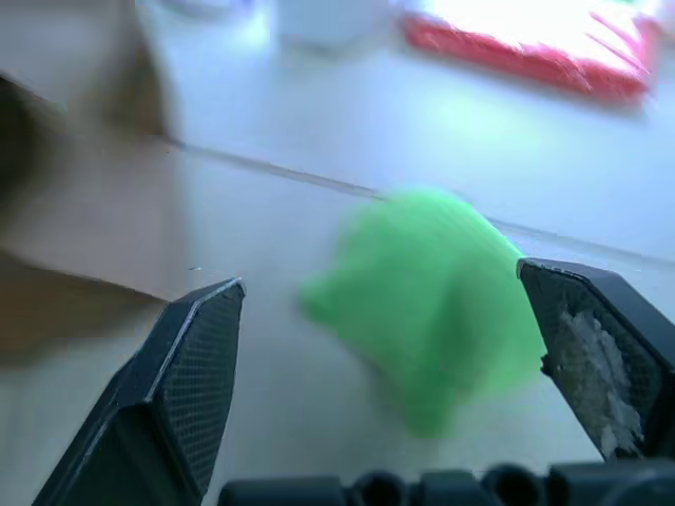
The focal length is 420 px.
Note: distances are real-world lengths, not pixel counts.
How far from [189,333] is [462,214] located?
98 millimetres

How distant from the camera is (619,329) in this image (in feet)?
0.215

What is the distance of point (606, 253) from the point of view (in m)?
0.194

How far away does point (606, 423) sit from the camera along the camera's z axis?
7.0cm

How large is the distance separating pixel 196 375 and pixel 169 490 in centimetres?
1.8

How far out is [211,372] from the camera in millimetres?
81

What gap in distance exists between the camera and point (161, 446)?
63 mm

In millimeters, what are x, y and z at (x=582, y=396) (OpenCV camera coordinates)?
(46, 27, 76)

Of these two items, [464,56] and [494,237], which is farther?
[464,56]

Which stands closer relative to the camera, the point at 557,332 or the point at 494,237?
the point at 557,332

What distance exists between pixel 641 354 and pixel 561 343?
2.2 cm

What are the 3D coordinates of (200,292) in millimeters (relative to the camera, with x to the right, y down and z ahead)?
(-28, 9, 90)

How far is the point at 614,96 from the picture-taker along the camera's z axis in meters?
0.292

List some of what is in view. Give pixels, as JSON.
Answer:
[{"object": "green toy", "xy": [444, 299]}]

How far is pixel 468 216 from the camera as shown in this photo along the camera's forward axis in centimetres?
13.8

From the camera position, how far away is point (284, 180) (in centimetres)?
19.8

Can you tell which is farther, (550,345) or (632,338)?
(550,345)
